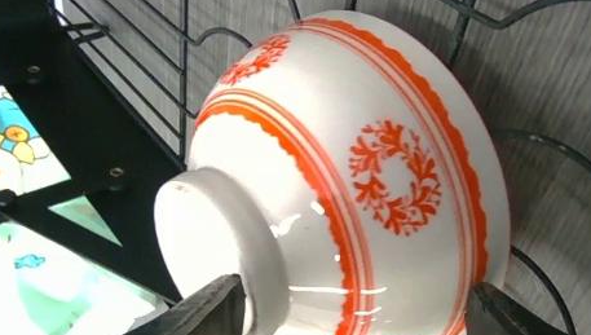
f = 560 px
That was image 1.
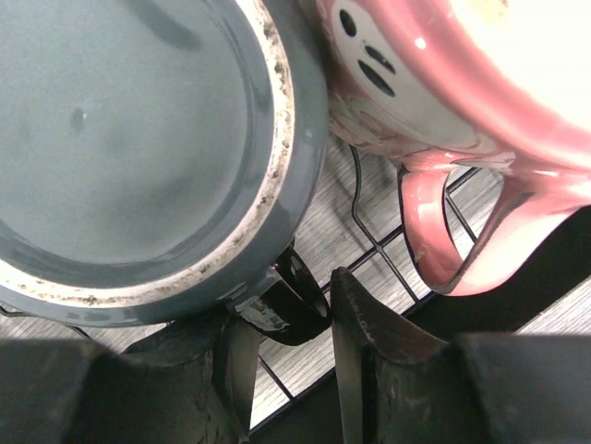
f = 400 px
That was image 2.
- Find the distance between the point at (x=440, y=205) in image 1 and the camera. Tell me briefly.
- About 5.0 inches.
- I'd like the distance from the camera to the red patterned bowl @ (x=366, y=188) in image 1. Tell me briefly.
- Somewhere near 4.9 inches.
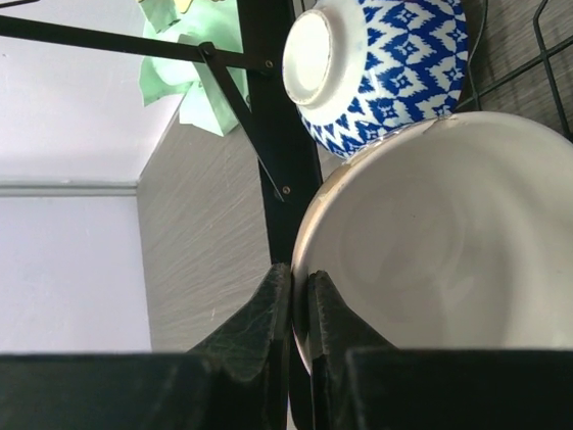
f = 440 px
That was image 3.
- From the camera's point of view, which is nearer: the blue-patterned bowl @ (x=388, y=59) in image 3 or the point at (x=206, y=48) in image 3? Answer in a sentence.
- The nearer one is the blue-patterned bowl @ (x=388, y=59) in image 3.
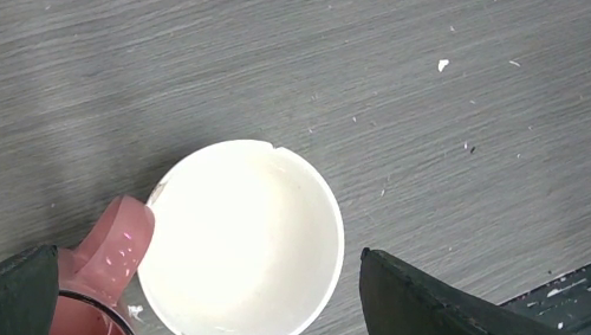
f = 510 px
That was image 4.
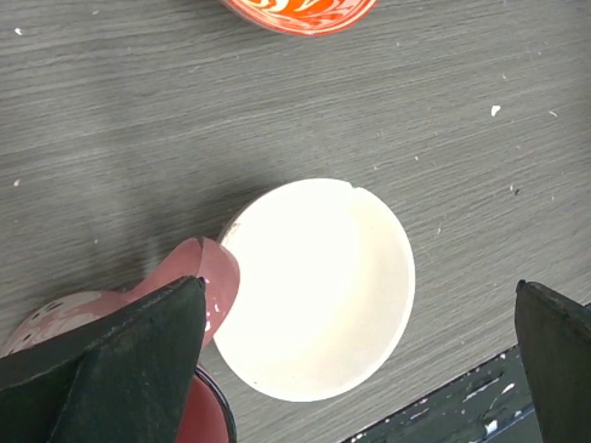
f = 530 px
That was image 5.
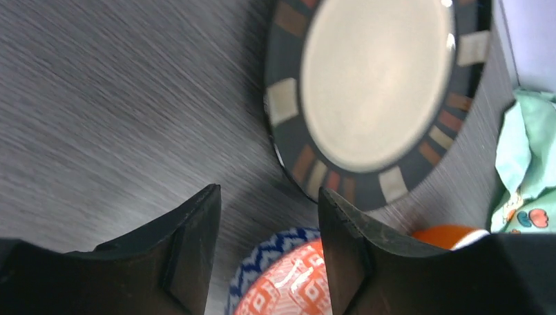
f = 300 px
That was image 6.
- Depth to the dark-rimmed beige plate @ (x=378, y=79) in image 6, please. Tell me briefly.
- About 9.2 inches.
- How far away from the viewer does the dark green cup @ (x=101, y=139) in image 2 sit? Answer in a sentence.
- The dark green cup @ (x=101, y=139) in image 2 sits about 2.8 inches away.
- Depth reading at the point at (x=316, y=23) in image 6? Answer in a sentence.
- I'd estimate 7.3 inches.
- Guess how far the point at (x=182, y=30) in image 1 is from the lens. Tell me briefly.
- Depth: 10.6 inches.
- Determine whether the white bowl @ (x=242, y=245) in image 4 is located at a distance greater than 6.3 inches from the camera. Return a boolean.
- True
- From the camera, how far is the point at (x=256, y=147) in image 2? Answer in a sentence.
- That's 2.9 inches.
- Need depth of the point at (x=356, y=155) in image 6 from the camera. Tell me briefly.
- Around 9.5 inches.
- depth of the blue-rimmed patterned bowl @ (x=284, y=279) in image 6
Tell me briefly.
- 7.0 inches from the camera.
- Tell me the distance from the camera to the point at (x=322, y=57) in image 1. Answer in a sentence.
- It's about 5.3 inches away.
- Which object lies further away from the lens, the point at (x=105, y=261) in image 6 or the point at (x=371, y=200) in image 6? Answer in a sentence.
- The point at (x=371, y=200) in image 6 is further away.
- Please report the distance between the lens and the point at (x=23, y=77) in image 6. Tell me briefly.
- About 5.2 inches.
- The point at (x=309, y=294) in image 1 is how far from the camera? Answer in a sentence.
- It's about 5.3 inches away.
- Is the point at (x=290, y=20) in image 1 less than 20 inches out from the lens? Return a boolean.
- True
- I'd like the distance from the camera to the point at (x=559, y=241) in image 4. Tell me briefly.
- About 17.4 inches.
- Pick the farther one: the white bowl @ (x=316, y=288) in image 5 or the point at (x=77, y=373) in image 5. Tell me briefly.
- Looks like the white bowl @ (x=316, y=288) in image 5.
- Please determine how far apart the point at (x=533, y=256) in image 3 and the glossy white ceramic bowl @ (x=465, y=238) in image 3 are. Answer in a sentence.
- The distance is about 1.0 inches.
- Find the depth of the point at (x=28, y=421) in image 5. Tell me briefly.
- About 3.0 inches from the camera.
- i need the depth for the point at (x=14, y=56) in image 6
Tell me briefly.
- About 5.1 inches from the camera.
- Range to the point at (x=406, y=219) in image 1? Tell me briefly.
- Looks like 4.9 inches.
